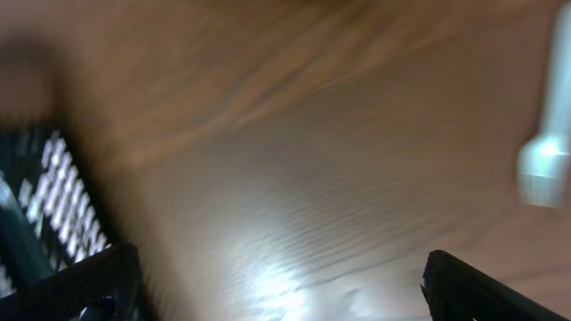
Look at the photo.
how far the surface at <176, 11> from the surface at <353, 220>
Approx. 0.234 m
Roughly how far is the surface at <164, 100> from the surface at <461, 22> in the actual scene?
Approx. 0.253 m
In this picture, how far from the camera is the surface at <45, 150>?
Approx. 0.256 m
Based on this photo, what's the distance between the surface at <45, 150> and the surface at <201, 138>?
Approx. 0.133 m
